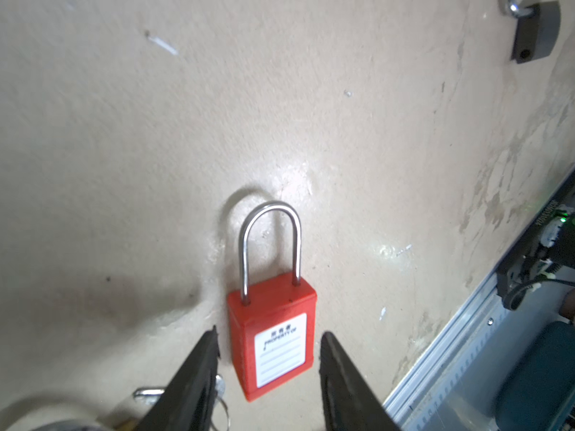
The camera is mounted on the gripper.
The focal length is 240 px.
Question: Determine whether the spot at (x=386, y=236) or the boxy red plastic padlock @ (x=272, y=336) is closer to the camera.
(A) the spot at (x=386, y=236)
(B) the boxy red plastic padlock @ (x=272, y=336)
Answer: B

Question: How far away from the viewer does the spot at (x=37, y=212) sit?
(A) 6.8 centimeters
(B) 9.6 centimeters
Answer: A

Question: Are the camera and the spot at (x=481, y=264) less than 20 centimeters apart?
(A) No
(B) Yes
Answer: A

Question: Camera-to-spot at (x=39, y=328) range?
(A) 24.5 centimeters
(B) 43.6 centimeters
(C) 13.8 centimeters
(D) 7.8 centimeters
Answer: D

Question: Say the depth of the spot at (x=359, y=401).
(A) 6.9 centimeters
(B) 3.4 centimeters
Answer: A

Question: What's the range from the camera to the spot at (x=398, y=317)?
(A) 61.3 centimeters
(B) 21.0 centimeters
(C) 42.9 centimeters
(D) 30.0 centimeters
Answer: B

